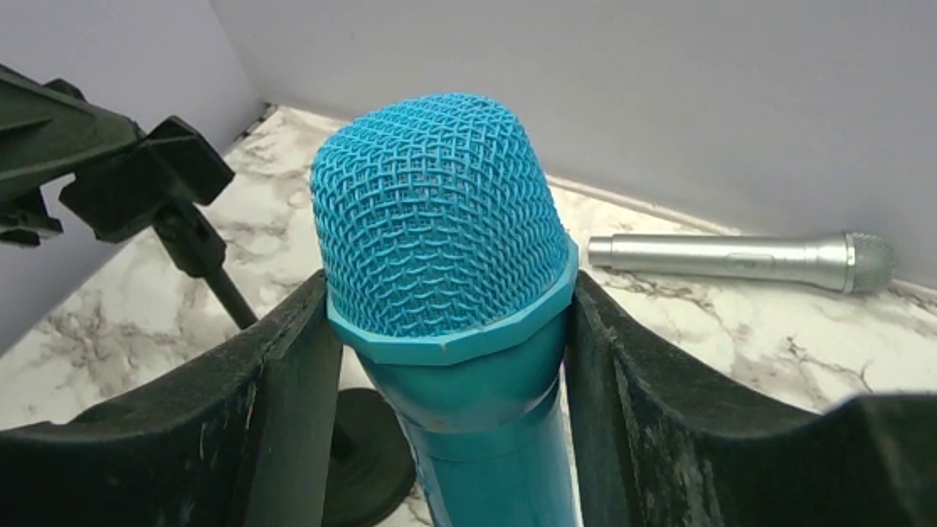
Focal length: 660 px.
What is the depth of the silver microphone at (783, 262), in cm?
50.3
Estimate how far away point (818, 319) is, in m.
0.515
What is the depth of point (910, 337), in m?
0.491
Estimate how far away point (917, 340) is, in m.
0.488
